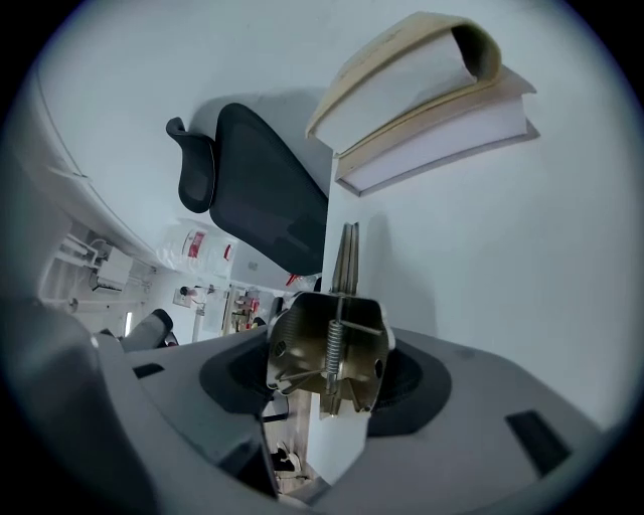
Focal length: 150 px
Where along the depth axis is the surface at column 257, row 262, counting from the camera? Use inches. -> approximately 40.3 in
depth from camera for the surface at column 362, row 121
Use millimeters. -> approximately 103 mm
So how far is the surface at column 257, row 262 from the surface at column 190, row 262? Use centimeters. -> approximately 45.0 cm
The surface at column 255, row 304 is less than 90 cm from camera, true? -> no
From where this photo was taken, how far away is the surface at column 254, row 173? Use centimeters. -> approximately 33.2 cm
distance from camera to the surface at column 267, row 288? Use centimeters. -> approximately 104.0 cm
